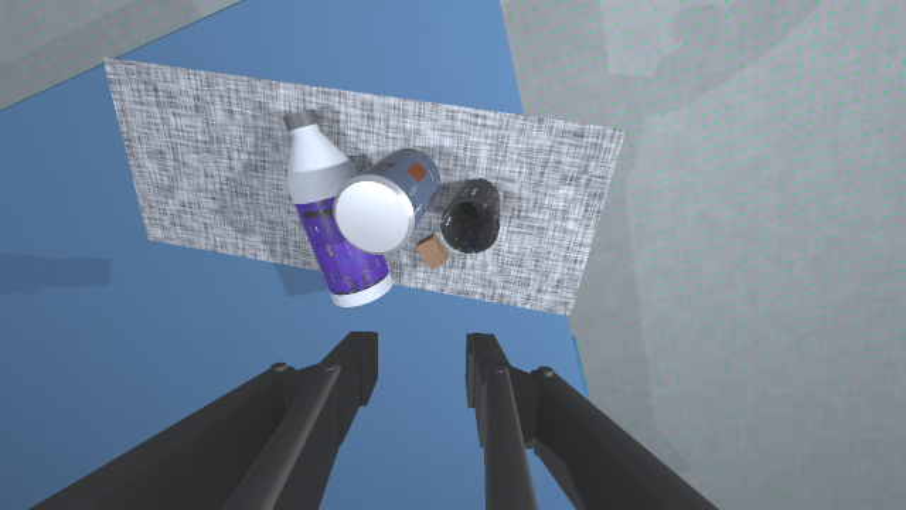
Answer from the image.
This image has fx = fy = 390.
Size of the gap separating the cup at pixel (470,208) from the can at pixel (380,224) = 15 millimeters
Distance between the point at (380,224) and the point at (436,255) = 129 millimeters
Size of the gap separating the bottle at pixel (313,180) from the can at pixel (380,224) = 10 millimeters
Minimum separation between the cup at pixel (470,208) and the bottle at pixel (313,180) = 84 millimeters
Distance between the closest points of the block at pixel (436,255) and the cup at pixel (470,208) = 38 millimeters
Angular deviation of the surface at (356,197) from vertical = 90°
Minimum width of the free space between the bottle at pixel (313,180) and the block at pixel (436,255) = 35 millimeters
